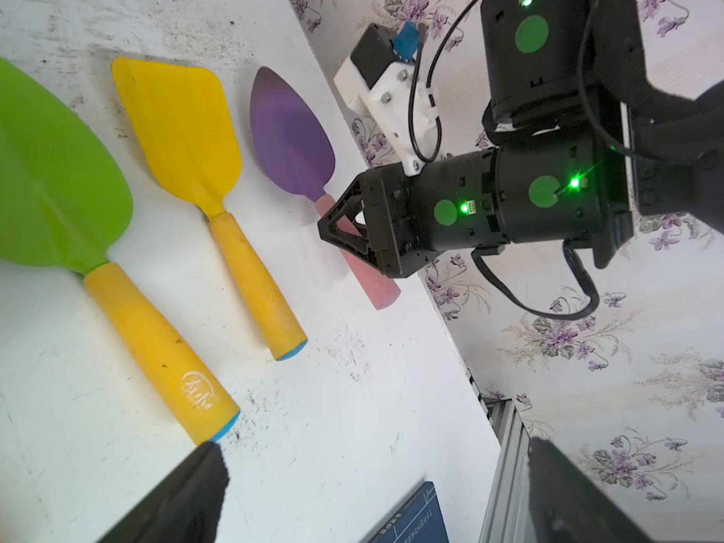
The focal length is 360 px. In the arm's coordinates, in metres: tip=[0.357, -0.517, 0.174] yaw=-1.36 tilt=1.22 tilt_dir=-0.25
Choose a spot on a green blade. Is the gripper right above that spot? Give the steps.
Green blade: at (25, 172)
Going straight down, the gripper lands at: (144, 470)
Gap right in the image ≈ -0.096 m
Gap up in the image ≈ 0.121 m
Image right, in the arm's axes = (cos(yaw), sin(yaw)) = (cos(-1.36), sin(-1.36)) = (0.209, -0.978)
Image up, in the arm's axes = (-sin(yaw), cos(yaw)) = (0.978, 0.209)
Move = gap right × image right + gap up × image up = -0.096 × (0.209, -0.978) + 0.121 × (0.978, 0.209) = (0.098, 0.119) m
Goal = tip + move = (0.357, -0.517) + (0.098, 0.119) = (0.455, -0.398) m
Length of the move = √(0.098² + 0.119²) = 0.154 m
Lined up (within 0.02 m)? 0.154 ≥ 0.02, so no
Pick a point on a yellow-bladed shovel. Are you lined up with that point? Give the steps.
Yellow-bladed shovel: at (173, 99)
Going straight down, the gripper lands at: (144, 470)
Gap right in the image ≈ -0.053 m (measured in the arm's xy plane; from this camera angle, the point appears right of the landing spot)
Gap up in the image ≈ 0.207 m
Image right, in the arm's axes = (cos(yaw), sin(yaw)) = (cos(-1.36), sin(-1.36)) = (0.209, -0.978)
Image up, in the arm's axes = (-sin(yaw), cos(yaw)) = (0.978, 0.209)
Move = gap right × image right + gap up × image up = -0.053 × (0.209, -0.978) + 0.207 × (0.978, 0.209) = (0.191, 0.095) m
Goal = tip + move = (0.357, -0.517) + (0.191, 0.095) = (0.548, -0.422) m
Length of the move = √(0.191² + 0.095²) = 0.213 m
Lined up (within 0.02 m)? 0.213 ≥ 0.02, so no
